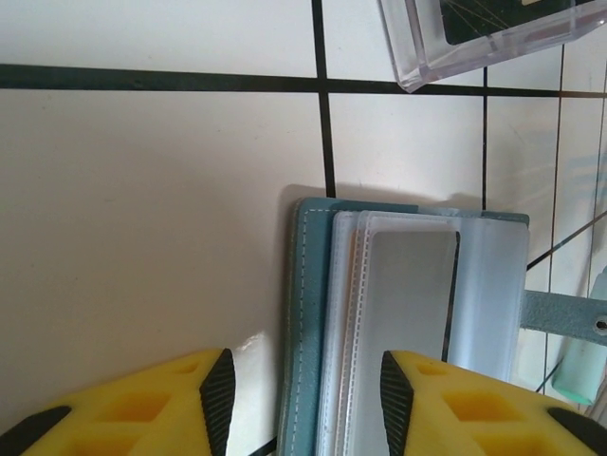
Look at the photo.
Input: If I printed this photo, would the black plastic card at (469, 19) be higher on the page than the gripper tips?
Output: Yes.
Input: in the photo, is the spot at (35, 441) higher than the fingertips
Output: No.
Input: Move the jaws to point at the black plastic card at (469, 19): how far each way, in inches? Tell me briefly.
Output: Correction is 2.1 in to the right and 3.2 in up.
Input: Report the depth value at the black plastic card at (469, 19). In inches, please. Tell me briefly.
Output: Estimated at 4.9 in.
